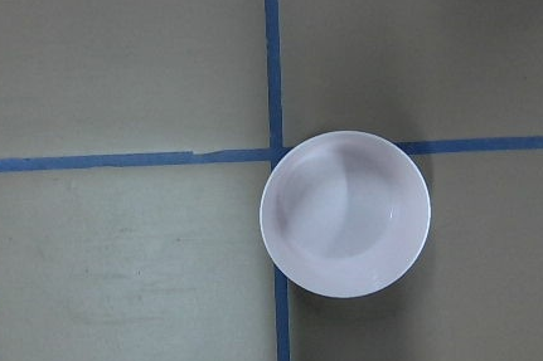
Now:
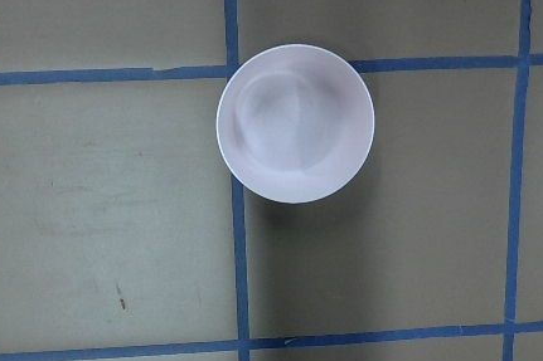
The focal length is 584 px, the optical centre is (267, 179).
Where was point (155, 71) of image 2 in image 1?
[195, 154]
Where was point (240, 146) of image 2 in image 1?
[283, 234]
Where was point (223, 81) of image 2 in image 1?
[266, 164]
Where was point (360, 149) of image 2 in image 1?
[415, 239]
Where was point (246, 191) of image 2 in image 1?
[290, 283]
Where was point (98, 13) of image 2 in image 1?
[137, 96]
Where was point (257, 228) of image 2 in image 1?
[301, 319]
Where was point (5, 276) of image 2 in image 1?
out of view
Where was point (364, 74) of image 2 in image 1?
[416, 157]
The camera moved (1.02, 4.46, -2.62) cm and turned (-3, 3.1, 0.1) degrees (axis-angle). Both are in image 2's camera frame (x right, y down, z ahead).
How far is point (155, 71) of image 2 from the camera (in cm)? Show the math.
Match in image 1: (195, 154)
Lens distortion: small
Without the rotation = (195, 154) rotated by (3, -3.1, -0.1) degrees = (162, 123)
Disparity in y = 123 - 71 = 52 px
Pixels from centre = 123 - 179 = -56 px
Depth = (focal length * move down - pixels from centre * move ahead) / disparity = (584 * 4.46 - (-56) * (-2.62)) / 52 = (2604.64 - 146.72) / 52 = 2457.92 / 52 = 47.3 cm
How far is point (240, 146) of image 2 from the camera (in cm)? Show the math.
Match in image 1: (283, 234)
Lens distortion: small
Without the rotation = (283, 234) rotated by (3, -3.1, -0.1) degrees = (251, 203)
Disparity in y = 203 - 146 = 57 px
Pixels from centre = 203 - 179 = 24 px
Depth = (focal length * move down - pixels from centre * move ahead) / disparity = (584 * 4.46 - 24 * (-2.62)) / 57 = (2604.64 - (-62.88)) / 57 = 2667.52 / 57 = 46.8 cm
